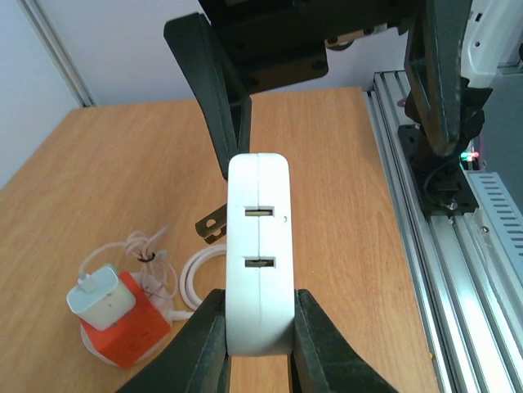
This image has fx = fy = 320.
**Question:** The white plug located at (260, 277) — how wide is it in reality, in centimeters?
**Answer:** about 1.6 cm

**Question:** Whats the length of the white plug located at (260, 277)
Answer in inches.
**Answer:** about 2.0 in

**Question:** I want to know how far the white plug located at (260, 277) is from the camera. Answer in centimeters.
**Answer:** about 7.6 cm

